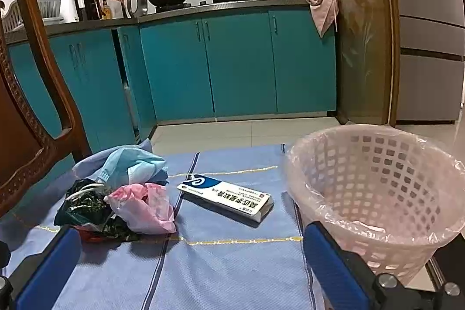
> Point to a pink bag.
(145, 207)
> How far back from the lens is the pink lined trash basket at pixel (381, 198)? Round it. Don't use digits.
Forty centimetres
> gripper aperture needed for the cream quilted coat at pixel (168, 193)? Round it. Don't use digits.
Cream quilted coat not found
